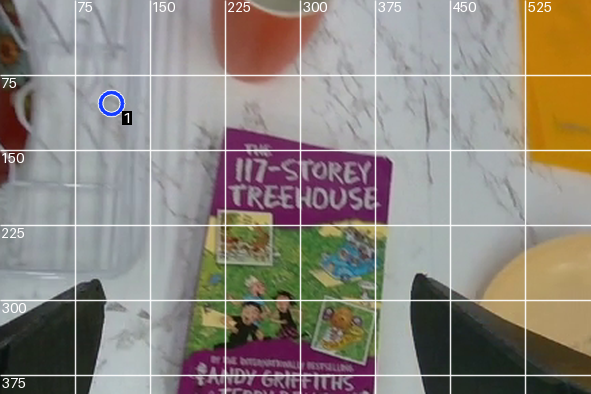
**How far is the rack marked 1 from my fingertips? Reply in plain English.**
The rack marked 1 lies roughly 29.9 cm from the fingertips.

